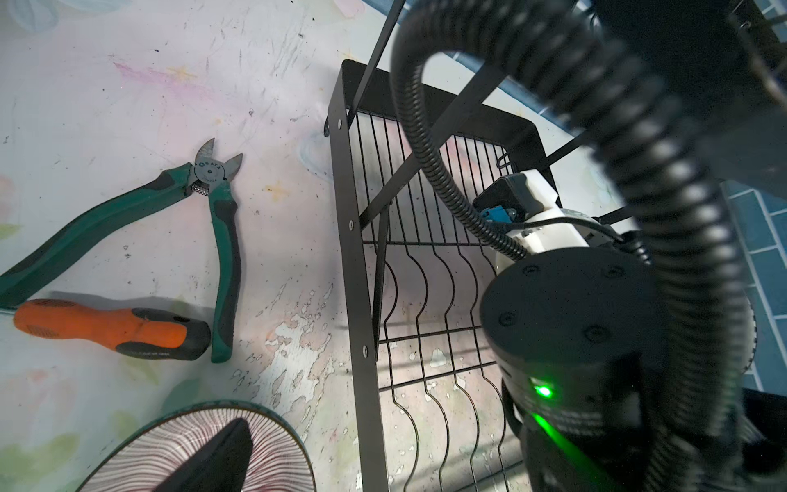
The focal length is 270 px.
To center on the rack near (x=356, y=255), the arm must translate left.
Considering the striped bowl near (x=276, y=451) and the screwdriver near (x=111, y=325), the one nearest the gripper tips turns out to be the striped bowl.
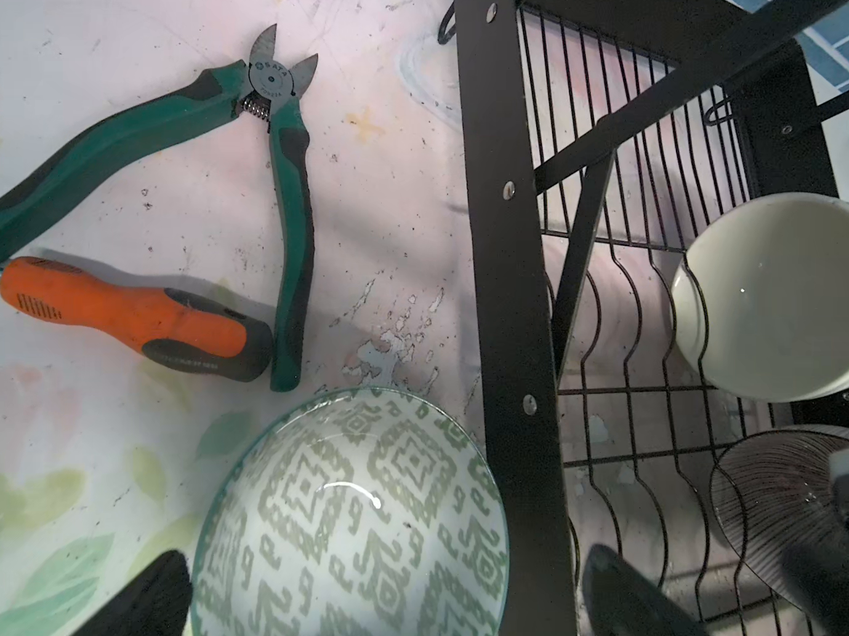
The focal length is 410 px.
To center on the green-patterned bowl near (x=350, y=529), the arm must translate left.
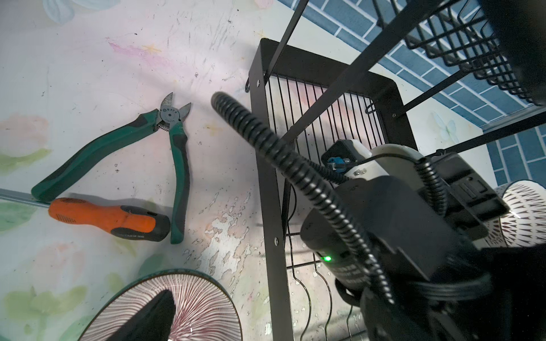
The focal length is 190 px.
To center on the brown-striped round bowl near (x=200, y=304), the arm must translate left.
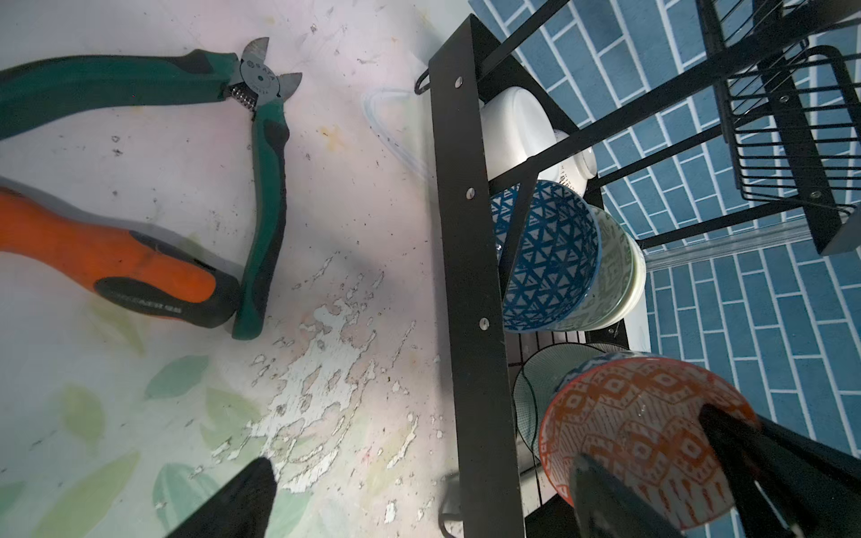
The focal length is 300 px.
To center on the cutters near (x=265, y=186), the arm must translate left.
